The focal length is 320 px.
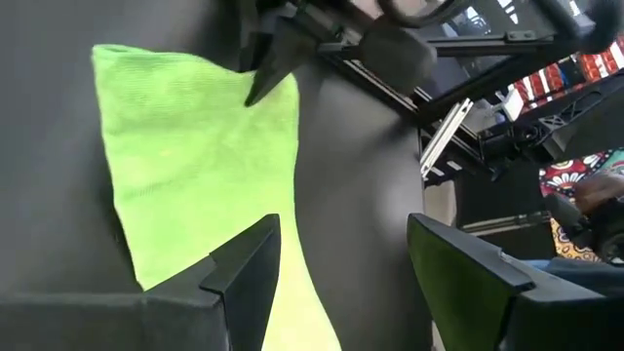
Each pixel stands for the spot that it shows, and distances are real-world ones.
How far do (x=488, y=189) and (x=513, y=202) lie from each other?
0.607ft

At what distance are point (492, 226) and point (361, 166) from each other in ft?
6.080

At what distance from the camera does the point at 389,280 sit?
42.1 centimetres

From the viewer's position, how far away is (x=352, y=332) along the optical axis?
0.358 meters

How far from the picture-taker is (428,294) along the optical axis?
0.298 feet

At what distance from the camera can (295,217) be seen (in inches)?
13.91

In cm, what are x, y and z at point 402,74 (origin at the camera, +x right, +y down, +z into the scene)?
(4.8, -5.7, 17.4)

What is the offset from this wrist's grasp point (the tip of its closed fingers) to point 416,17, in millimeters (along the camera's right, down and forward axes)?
(43, -103, 54)

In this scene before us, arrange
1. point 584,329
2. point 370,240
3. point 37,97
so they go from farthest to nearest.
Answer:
point 370,240 > point 37,97 > point 584,329

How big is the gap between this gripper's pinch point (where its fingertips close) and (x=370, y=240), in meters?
0.322

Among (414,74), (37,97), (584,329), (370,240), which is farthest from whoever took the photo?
(370,240)

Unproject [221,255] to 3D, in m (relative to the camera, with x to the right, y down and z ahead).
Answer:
(-0.022, 0.018, 0.073)

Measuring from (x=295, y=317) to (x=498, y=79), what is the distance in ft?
1.523

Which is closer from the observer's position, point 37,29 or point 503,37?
point 37,29

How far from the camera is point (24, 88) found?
0.761ft

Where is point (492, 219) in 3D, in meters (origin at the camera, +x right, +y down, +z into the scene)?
(1.119, 0.264, 1.968)

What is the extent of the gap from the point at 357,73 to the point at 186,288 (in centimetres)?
47.8

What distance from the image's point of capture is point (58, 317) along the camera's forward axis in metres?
0.034

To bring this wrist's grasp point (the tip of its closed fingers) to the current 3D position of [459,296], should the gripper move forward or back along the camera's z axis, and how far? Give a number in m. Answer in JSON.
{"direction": "back", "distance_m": 0.035}

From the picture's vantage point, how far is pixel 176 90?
0.677ft

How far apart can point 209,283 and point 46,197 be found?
23.5 centimetres

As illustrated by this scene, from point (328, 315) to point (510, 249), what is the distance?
6.126 feet

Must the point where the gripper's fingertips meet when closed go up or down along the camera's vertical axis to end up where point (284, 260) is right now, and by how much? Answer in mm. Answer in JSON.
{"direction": "down", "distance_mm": 67}

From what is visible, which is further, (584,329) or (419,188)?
(419,188)

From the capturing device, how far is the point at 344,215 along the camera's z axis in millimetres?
402

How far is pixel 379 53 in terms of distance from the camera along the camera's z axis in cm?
17.8

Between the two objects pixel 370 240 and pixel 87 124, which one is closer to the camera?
pixel 87 124
